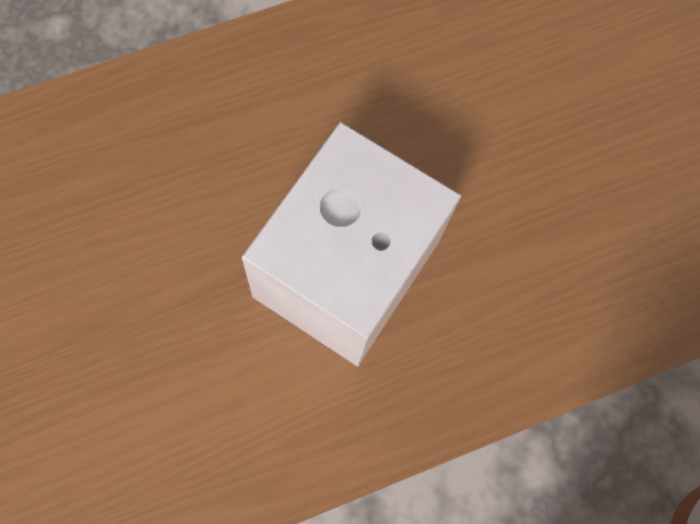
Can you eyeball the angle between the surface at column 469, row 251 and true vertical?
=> 90 deg
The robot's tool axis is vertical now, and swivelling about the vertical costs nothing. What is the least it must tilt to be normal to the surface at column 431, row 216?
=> 0 deg
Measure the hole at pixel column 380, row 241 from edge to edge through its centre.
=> 7 mm
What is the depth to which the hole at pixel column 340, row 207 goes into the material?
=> 6 mm
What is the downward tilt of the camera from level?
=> 74 deg
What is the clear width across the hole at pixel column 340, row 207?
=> 15 mm
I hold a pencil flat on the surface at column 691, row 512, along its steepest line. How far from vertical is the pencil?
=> 1 deg
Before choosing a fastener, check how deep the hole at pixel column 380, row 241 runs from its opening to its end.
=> 12 mm
